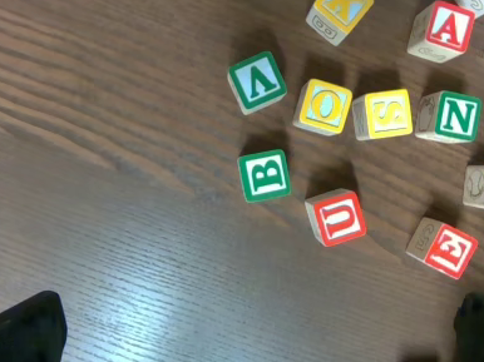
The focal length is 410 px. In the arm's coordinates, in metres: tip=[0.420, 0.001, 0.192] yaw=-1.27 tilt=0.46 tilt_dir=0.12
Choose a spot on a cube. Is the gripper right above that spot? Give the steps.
Cube: pixel (342, 4)
Where the gripper would land: (230, 218)
Error right in the image ≈ 0.070 m
Error up in the image ≈ 0.144 m
Image right, in the arm's axes = (cos(yaw), sin(yaw)) = (cos(-1.27), sin(-1.27)) = (0.296, -0.955)
Image up, in the arm's axes = (-sin(yaw), cos(yaw)) = (0.955, 0.296)
Move = error right * image right + error up * image up = 0.070 * (0.296, -0.955) + 0.144 * (0.955, 0.296) = (0.158, -0.024) m
New position = tip + move = (0.420, 0.001) + (0.158, -0.024) = (0.578, -0.023) m
Distance to move = sqrt(0.158^2 + (-0.024)^2) = 0.160 m
Lined up (within 0.02 m)? 0.160 >= 0.02, so no
